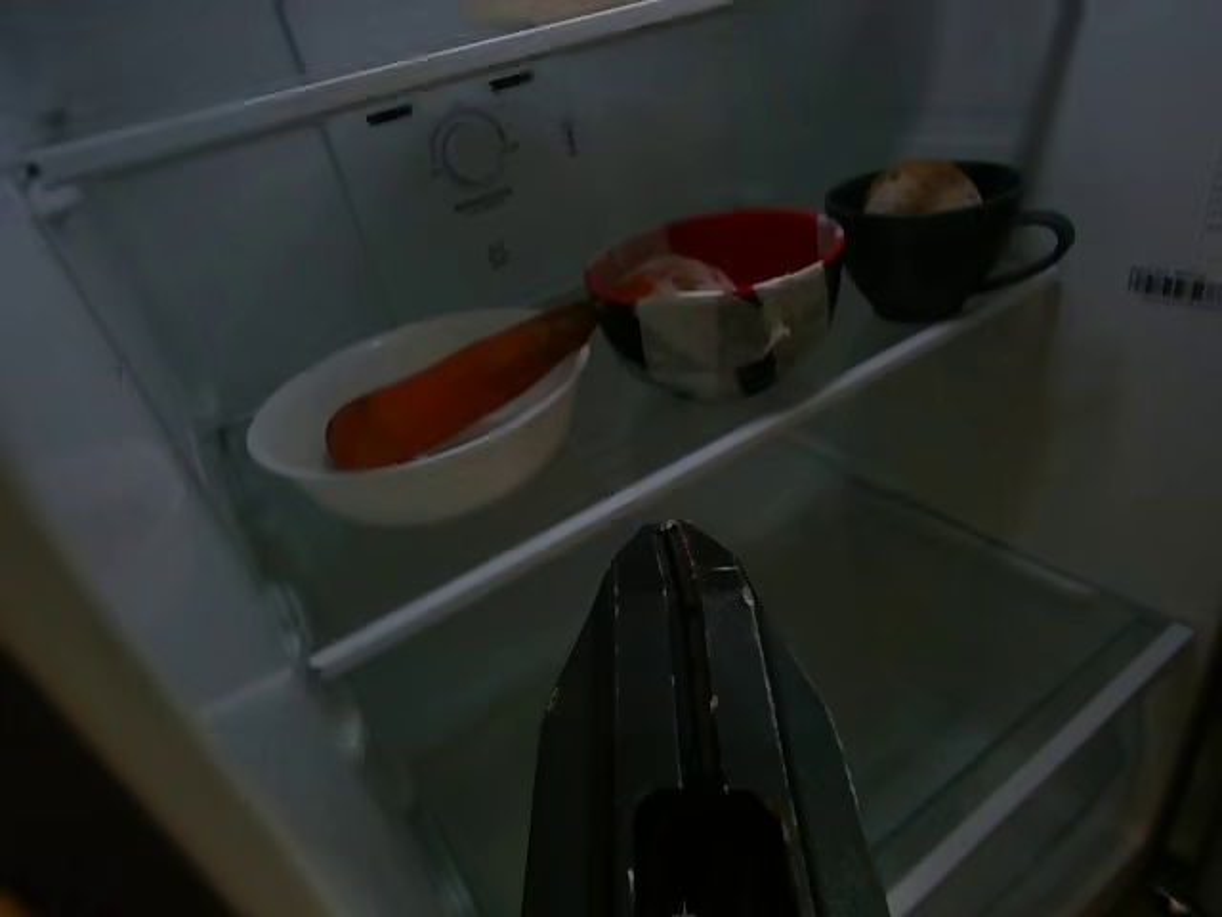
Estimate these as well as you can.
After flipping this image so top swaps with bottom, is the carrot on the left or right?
left

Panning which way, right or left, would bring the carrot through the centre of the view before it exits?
left

